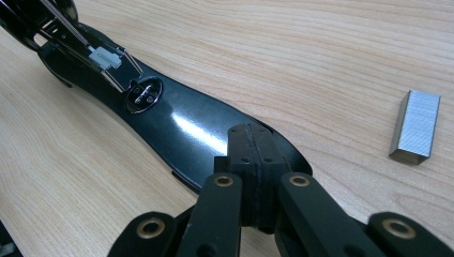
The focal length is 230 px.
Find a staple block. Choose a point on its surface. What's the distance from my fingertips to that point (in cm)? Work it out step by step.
Where the fingertips would meet: pixel (245, 141), depth: about 11.2 cm
Staple block: pixel (411, 141), depth: about 10.6 cm
Forward = object depth - fingertip depth = 10.6 - 11.2 = -0.6 cm
Right of the fingertips: about 7.7 cm
Down from the fingertips: about 0.0 cm
Distance = sqrt(forward^2 + right^2 + down^2) = sqrt((-0.6)^2 + 7.7^2 + 0.0^2) = 7.7 cm
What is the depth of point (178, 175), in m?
0.123
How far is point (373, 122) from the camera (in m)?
0.124
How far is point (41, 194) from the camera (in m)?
0.150
